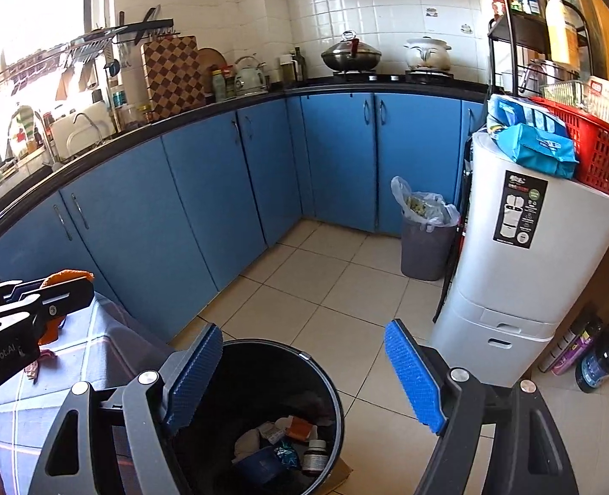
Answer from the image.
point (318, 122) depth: 45.5 inches
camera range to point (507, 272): 15.4 inches
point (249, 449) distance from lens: 14.0 inches
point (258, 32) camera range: 47.4 inches
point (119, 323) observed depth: 10.9 inches
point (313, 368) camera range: 10.3 inches
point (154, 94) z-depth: 36.1 inches
